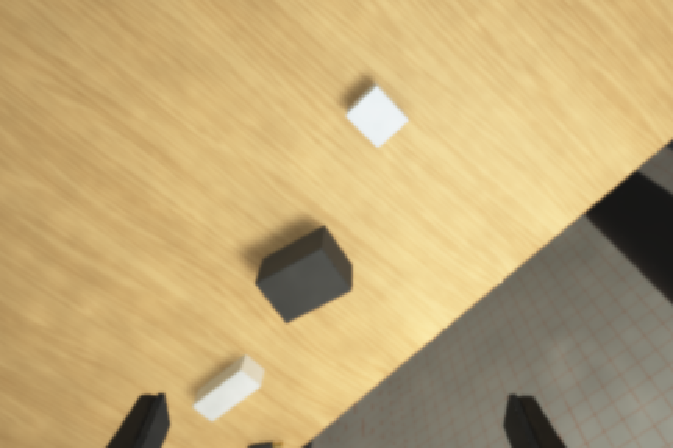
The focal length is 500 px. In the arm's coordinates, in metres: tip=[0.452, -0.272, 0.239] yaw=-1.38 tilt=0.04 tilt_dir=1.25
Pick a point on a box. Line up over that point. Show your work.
Box: at (305, 275)
Where the gripper would land: (350, 149)
Gap right in the picture ~ -0.033 m
Gap up in the picture ~ -0.089 m
Picture right, in the arm's axes = (cos(yaw), sin(yaw)) = (cos(-1.38), sin(-1.38)) = (0.190, -0.982)
Picture up, in the arm's axes = (-sin(yaw), cos(yaw)) = (0.982, 0.190)
Move = gap right * picture right + gap up * picture up = -0.033 * (0.190, -0.982) + (-0.089) * (0.982, 0.190) = (-0.094, 0.015) m
Goal = tip + move = (0.452, -0.272) + (-0.094, 0.015) = (0.358, -0.257) m
Distance to move = sqrt((-0.094)**2 + 0.015**2) = 0.095 m
Lined up already (within 0.02 m)? 0.095 >= 0.02, so no
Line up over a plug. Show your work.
Plug: at (264, 447)
Where the gripper would land: (350, 149)
Gap right in the picture ~ -0.082 m
Gap up in the picture ~ -0.313 m
Picture right, in the arm's axes = (cos(yaw), sin(yaw)) = (cos(-1.38), sin(-1.38)) = (0.190, -0.982)
Picture up, in the arm's axes = (-sin(yaw), cos(yaw)) = (0.982, 0.190)
Move = gap right * picture right + gap up * picture up = -0.082 * (0.190, -0.982) + (-0.313) * (0.982, 0.190) = (-0.323, 0.021) m
Goal = tip + move = (0.452, -0.272) + (-0.323, 0.021) = (0.129, -0.251) m
Distance to move = sqrt((-0.323)**2 + 0.021**2) = 0.324 m
Lined up already (within 0.02 m)? 0.324 >= 0.02, so no
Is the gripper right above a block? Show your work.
Block: at (377, 114)
Where the gripper would land: (350, 149)
Gap right in the picture ~ 0.018 m
Gap up in the picture ~ 0.032 m
Picture right, in the arm's axes = (cos(yaw), sin(yaw)) = (cos(-1.38), sin(-1.38)) = (0.190, -0.982)
Picture up, in the arm's axes = (-sin(yaw), cos(yaw)) = (0.982, 0.190)
Move = gap right * picture right + gap up * picture up = 0.018 * (0.190, -0.982) + 0.032 * (0.982, 0.190) = (0.035, -0.012) m
Goal = tip + move = (0.452, -0.272) + (0.035, -0.012) = (0.487, -0.284) m
Distance to move = sqrt(0.035**2 + (-0.012)**2) = 0.037 m
Lined up (within 0.02 m)? 0.037 >= 0.02, so no
